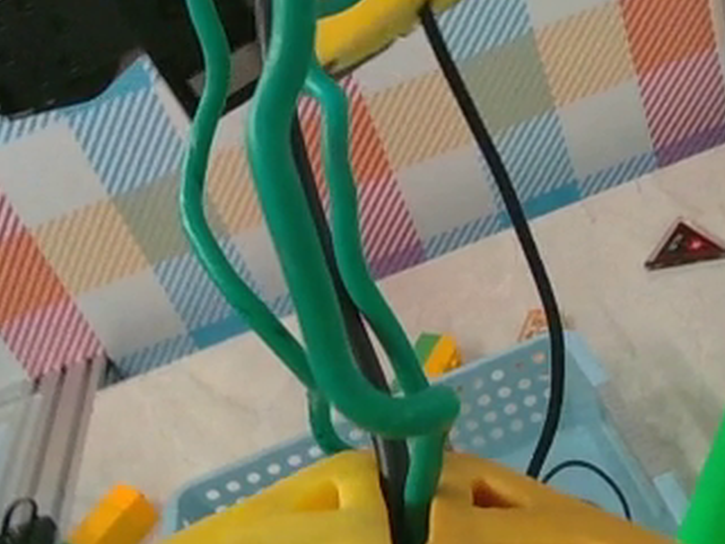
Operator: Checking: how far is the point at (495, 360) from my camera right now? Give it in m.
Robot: Approximately 0.604 m.
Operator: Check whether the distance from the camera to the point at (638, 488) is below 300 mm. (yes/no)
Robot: No.
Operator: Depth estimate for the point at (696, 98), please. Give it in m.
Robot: Maybe 0.885 m.
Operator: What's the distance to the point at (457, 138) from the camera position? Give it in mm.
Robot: Around 873 mm.
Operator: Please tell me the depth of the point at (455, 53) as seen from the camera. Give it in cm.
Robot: 82.6 cm.
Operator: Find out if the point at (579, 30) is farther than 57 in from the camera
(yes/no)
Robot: No.
